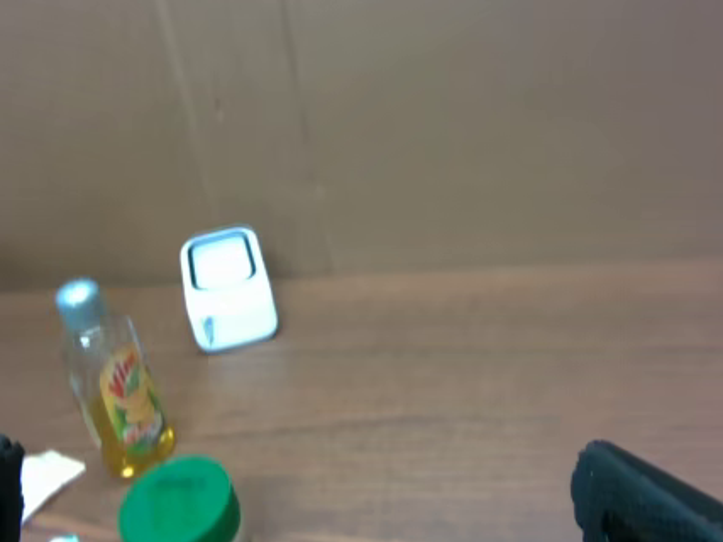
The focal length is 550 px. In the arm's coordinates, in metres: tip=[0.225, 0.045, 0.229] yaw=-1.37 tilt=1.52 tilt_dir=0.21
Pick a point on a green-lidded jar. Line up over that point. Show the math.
Green-lidded jar: pixel (182, 515)
Going straight down, the gripper lands: below the image
Error right in the image ≈ -0.104 m
Error up in the image ≈ 0.135 m
Image right, in the arm's axes = (cos(yaw), sin(yaw)) = (cos(-1.37), sin(-1.37)) = (0.199, -0.980)
Image up, in the arm's axes = (-sin(yaw), cos(yaw)) = (0.980, 0.199)
Move = error right * image right + error up * image up = -0.104 * (0.199, -0.980) + 0.135 * (0.980, 0.199) = (0.112, 0.129) m
New position = tip + move = (0.225, 0.045) + (0.112, 0.129) = (0.337, 0.174) m
Distance to move = sqrt(0.112^2 + 0.129^2) = 0.171 m
Lined up to begin with (within 0.02 m)? 0.171 >= 0.02, so no
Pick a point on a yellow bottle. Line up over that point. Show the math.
Yellow bottle: pixel (115, 390)
Going straight down, the gripper lands: below the image
Error right in the image ≈ -0.182 m
Error up in the image ≈ 0.254 m
Image right, in the arm's axes = (cos(yaw), sin(yaw)) = (cos(-1.37), sin(-1.37)) = (0.199, -0.980)
Image up, in the arm's axes = (-sin(yaw), cos(yaw)) = (0.980, 0.199)
Move = error right * image right + error up * image up = -0.182 * (0.199, -0.980) + 0.254 * (0.980, 0.199) = (0.213, 0.229) m
New position = tip + move = (0.225, 0.045) + (0.213, 0.229) = (0.438, 0.274) m
Distance to move = sqrt(0.213^2 + 0.229^2) = 0.313 m
Lined up to begin with (within 0.02 m)? 0.313 >= 0.02, so no
